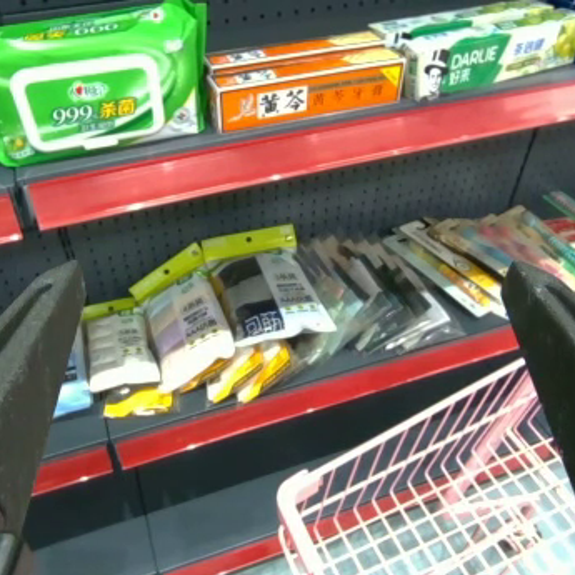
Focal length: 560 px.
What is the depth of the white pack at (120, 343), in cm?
80.3
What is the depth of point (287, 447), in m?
1.085
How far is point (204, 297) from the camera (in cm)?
83.1
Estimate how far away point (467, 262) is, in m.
0.952
